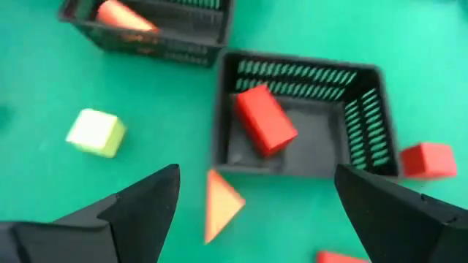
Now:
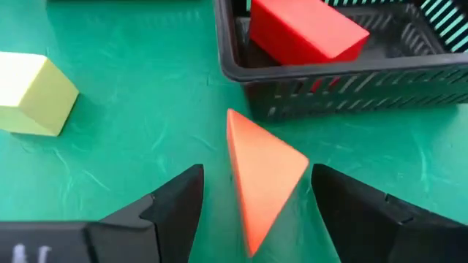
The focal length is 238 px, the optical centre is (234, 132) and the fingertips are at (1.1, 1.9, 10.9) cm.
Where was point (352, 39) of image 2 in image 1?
[284, 138]
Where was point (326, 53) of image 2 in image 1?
[268, 145]
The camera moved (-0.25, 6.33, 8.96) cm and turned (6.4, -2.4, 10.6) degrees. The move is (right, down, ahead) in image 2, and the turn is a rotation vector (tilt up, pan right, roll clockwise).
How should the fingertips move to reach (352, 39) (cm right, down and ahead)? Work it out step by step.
Same point in image 1: (284, 138)
Lens distortion: small
Corrected for the turn = (284, 138) rotated by (-6.4, 2.4, -10.6) degrees = (298, 154)
Shift in y = 154 - 39 = 115 px
Pixels from centre = 154 - 132 = 22 px
Depth = (focal length × move down - pixels from centre × move ahead) / shift = (238 × 6.33 - 22 × 8.96) / 115 = (1506.54 - 197.12) / 115 = 1309.42 / 115 = 11.4 cm
Right of the camera = (x - centre x) × depth / focal length = (352 - 234) × 11.4 / 238 = 5.7 cm
Down from the camera = (y - centre y) × depth / focal length = (39 - 132) × 11.4 / 238 = -4.5 cm
From the fingertips = (right, down, depth) - fingertips = (5.7, -4.5, 11.4) - (1.1, 1.9, 10.9) = (4.6, -6.4, 0.5) cm
Between the fingers? no
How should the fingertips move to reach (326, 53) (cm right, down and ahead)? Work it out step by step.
Same point in image 1: (268, 145)
Lens distortion: small
Corrected for the turn = (268, 145) rotated by (-6.4, 2.4, -10.6) degrees = (283, 164)
Shift in y = 164 - 53 = 111 px
Pixels from centre = 164 - 132 = 32 px
Depth = (focal length × move down - pixels from centre × move ahead) / shift = (238 × 6.33 - 32 × 8.96) / 111 = (1506.54 - 286.72) / 111 = 1219.82 / 111 = 11.0 cm
Right of the camera = (x - centre x) × depth / focal length = (326 - 234) × 11.0 / 238 = 4.3 cm
Down from the camera = (y - centre y) × depth / focal length = (53 - 132) × 11.0 / 238 = -3.7 cm
From the fingertips = (right, down, depth) - fingertips = (4.3, -3.7, 11.0) - (1.1, 1.9, 10.9) = (3.2, -5.6, 0.1) cm
Between the fingers? no
